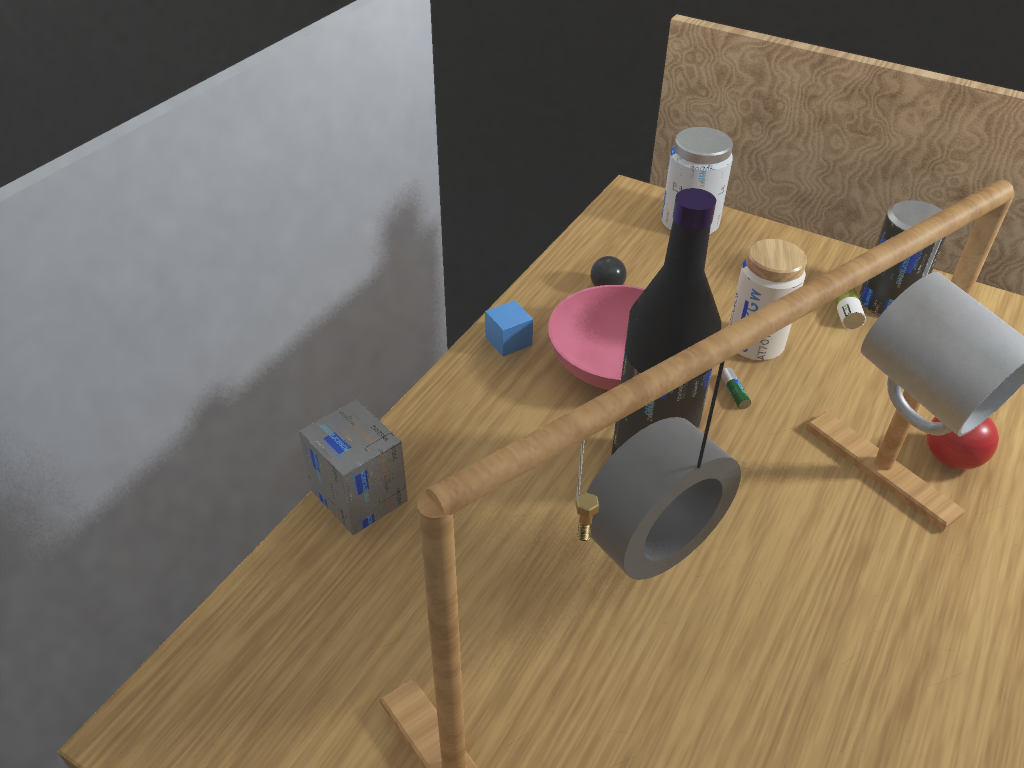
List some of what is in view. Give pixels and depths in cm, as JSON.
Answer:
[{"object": "block", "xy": [508, 328], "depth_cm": 97.4}, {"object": "box", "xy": [354, 466], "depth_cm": 77.0}]

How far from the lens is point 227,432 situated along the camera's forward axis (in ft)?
4.048

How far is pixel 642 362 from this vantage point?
0.752 metres

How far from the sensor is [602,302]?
1.024 metres

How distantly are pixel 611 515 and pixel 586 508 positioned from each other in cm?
10.3

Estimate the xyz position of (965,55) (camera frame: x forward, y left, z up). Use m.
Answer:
(3.334, -1.659, 1.201)

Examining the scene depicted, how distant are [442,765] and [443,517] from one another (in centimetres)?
28.4

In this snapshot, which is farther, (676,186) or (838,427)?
(676,186)

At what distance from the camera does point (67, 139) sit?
281.0 centimetres

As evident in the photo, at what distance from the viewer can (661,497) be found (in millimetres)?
609

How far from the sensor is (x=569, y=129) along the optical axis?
2893mm

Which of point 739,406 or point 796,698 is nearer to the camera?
point 796,698

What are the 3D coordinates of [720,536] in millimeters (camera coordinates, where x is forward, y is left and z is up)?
(824, -188, -138)

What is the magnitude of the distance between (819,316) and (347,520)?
593mm

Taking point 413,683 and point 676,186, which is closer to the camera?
point 413,683

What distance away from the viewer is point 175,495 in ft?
3.891

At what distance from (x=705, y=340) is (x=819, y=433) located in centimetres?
43.0

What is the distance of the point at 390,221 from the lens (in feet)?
4.590
